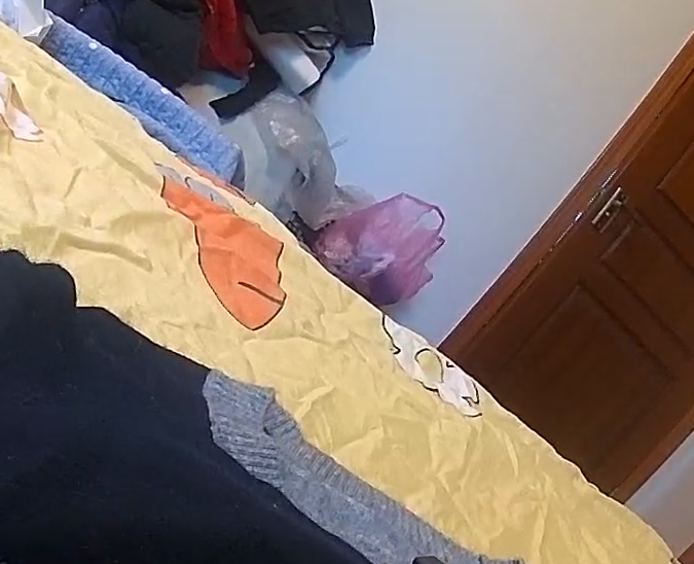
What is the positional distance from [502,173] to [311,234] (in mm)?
674

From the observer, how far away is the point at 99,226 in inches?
13.96

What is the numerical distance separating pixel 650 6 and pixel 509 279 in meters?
0.981

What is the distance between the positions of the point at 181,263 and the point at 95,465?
0.731 feet

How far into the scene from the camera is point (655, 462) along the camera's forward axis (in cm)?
250.9

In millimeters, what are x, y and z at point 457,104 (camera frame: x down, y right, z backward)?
(-527, 335, -2241)

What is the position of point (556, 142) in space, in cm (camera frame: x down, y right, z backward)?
(-43.2, 64.7, -227.9)

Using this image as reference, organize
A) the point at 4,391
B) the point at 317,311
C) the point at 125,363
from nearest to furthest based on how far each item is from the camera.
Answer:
1. the point at 4,391
2. the point at 125,363
3. the point at 317,311

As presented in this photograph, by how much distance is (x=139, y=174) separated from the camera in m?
0.467

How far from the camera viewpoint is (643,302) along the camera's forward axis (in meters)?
2.357

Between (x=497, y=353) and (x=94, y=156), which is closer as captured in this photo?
(x=94, y=156)

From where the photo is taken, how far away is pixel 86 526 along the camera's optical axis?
15.4cm

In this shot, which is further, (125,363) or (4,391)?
(125,363)

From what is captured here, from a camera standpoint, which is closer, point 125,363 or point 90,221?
point 125,363

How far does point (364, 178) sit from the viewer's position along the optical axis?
2.287m

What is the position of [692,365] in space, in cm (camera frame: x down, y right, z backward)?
(24.4, 118.2, -242.3)

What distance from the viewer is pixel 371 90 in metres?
2.225

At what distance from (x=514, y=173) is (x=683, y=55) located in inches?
27.09

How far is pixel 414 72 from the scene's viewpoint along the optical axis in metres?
2.217

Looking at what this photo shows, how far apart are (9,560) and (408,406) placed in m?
0.330

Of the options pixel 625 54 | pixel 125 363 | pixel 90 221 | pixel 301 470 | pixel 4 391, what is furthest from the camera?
pixel 625 54

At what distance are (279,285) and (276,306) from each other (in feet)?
0.065

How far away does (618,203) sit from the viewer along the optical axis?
2.265 m
